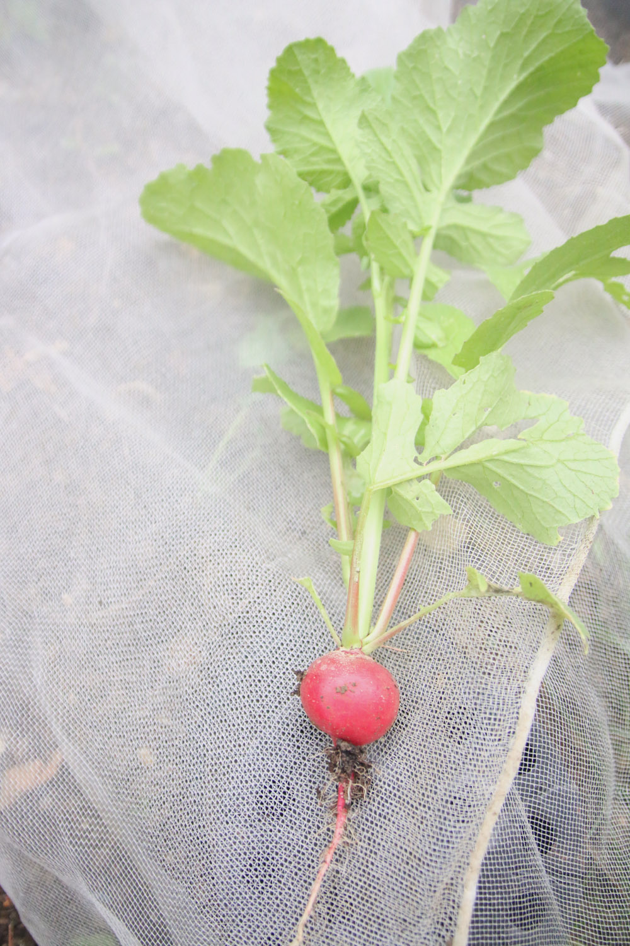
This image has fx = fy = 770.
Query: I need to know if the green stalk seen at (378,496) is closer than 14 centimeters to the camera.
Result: nope
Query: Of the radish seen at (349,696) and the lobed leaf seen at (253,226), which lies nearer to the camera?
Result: The radish is nearer the lens.
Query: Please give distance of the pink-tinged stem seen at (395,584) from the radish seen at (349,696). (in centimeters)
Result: Straight line: 4.4 centimeters.
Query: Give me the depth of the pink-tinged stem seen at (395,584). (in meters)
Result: The camera is 0.257 meters from the pink-tinged stem seen at (395,584).
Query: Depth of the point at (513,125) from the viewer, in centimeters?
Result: Its depth is about 29.1 centimeters.
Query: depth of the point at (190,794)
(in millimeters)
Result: About 241 millimeters from the camera.
